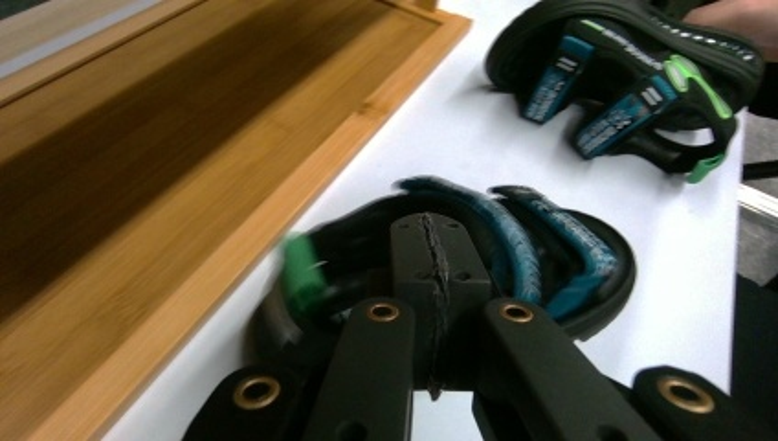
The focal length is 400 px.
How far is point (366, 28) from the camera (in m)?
0.352
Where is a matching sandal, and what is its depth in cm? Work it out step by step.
Pixel: (632, 83)
Edge pixels: (502, 33), (736, 129)
Span in pixels = √((736 − 502)² + (129 − 33)²) = 253 px
Actual span ≈ 16.4 cm
Depth = focal length × actual span ÷ span in pixels = 400 × 16.4 ÷ 253 = 25.9 cm
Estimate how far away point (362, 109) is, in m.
0.286
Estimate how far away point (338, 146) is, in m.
0.265
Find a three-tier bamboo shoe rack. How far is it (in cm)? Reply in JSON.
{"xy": [186, 138], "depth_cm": 26.3}
